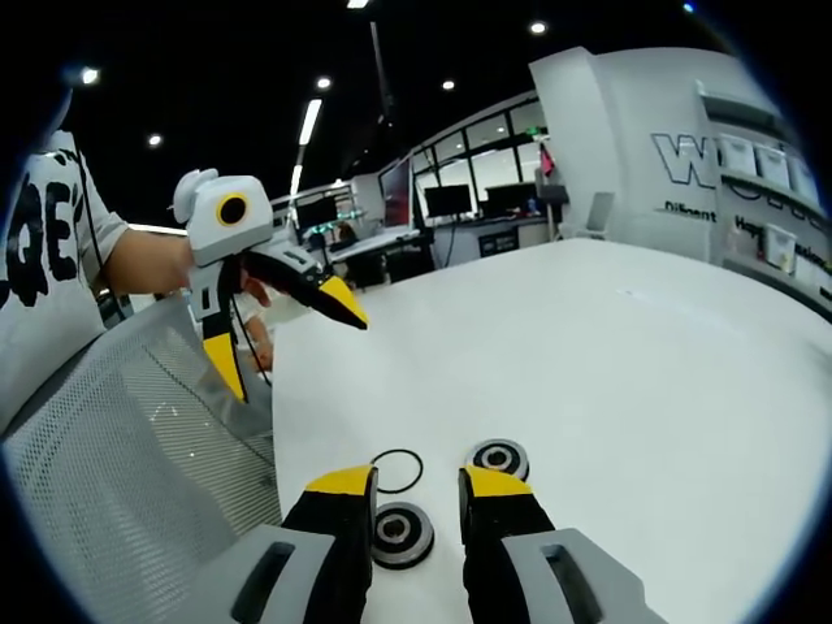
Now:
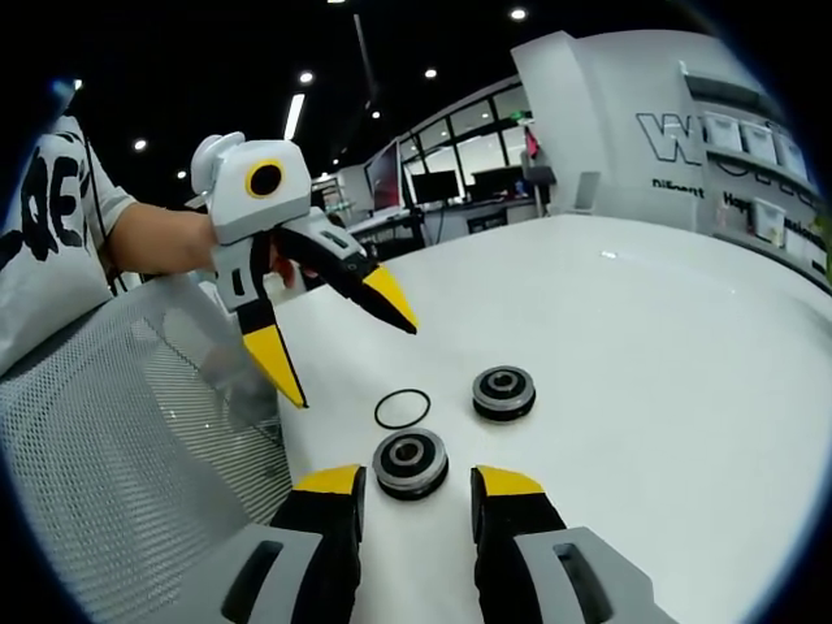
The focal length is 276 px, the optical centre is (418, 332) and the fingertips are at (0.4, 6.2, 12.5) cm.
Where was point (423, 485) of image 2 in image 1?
[411, 559]
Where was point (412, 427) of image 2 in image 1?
[404, 494]
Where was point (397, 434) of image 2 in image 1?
[386, 506]
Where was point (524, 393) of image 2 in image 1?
[519, 470]
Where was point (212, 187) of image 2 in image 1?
[190, 217]
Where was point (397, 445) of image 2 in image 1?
[385, 520]
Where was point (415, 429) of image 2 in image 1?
[405, 502]
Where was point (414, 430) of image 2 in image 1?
[403, 504]
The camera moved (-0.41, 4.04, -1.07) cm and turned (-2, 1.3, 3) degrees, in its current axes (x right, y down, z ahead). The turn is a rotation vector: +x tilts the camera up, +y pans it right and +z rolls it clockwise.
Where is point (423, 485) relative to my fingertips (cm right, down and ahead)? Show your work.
In image 1: (411, 559)
Lens distortion: too large to triangulate
Depth ≈ 12.6 cm
Right of the camera ≈ 0.3 cm
Down from the camera ≈ 7.8 cm
From the fingertips = (right, down, depth) - fingertips = (0.3, 7.8, 12.6) - (0.4, 6.2, 12.5) = (-0.1, 1.6, 0.1) cm
Between the fingers? maybe
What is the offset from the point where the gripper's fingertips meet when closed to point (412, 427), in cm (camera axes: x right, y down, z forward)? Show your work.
In image 1: (404, 494)
Lens distortion: too large to triangulate
Depth ≈ 18.3 cm
Right of the camera ≈ -0.4 cm
Down from the camera ≈ 6.5 cm
From the fingertips = (right, down, depth) - fingertips = (-0.4, 6.5, 18.3) - (0.4, 6.2, 12.5) = (-0.8, 0.3, 5.8) cm
Between the fingers? no
